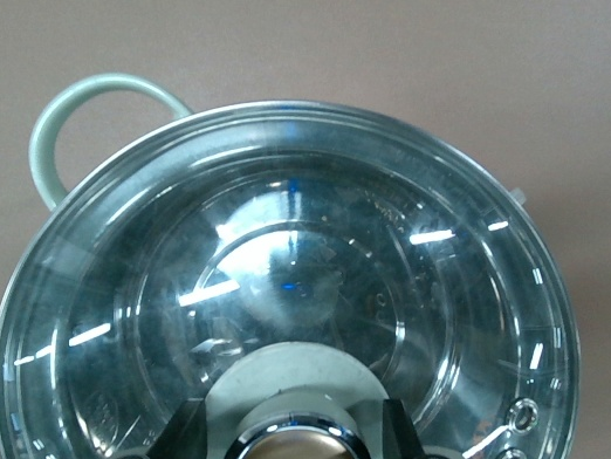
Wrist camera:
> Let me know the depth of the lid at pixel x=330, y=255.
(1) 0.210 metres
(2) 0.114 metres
(1) 0.210 metres
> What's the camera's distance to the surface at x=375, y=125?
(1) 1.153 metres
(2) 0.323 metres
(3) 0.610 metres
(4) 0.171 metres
(4) 0.171 metres
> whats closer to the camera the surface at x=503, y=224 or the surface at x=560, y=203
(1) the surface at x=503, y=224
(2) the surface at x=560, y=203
(1) the surface at x=503, y=224
